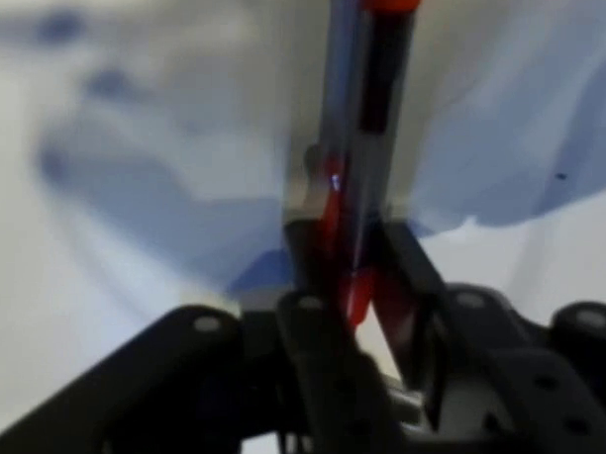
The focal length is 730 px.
Q1. depth from camera for point (575,14)
Measure in millimetres.
A1. Depth: 161 millimeters.

Q2. Tell me the distance from the viewpoint to point (62,439). Measure in millimetres.
A2. It's about 92 millimeters away.

Q3. Is point (152,234) located more distant from the camera compared to point (208,37)? Write 1 for yes and 0 for no.
A3. 1

Q4. If I'm looking through this camera, how far away is point (135,85)? Measure in millimetres.
A4. Maybe 151 millimeters.

